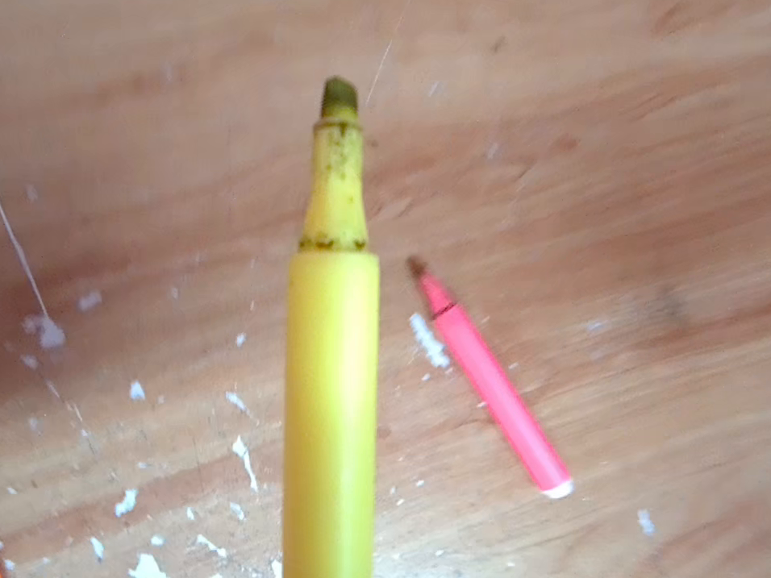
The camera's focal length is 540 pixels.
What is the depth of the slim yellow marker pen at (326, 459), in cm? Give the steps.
True size ≈ 1.4 cm
Edge pixels: (284, 459), (374, 461)
Size in the image = sqrt((374 - 284)^2 + (461 - 459)^2) = 90 px
Distance from the camera = focal length * true size / size in the image = 540 * 1.4 / 90 = 8.4 cm
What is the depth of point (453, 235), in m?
0.278
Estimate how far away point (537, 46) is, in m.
0.303
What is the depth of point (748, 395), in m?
0.296
